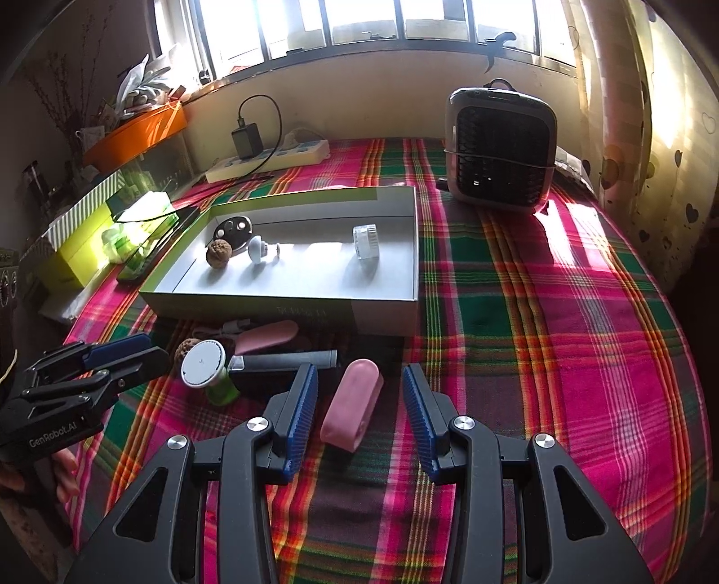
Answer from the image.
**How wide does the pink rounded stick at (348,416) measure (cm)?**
2.0 centimetres.

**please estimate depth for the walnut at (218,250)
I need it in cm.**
24.1 centimetres.

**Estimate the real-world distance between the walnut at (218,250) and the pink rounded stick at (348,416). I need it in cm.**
20.3 centimetres.

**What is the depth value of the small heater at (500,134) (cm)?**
20.1 centimetres.

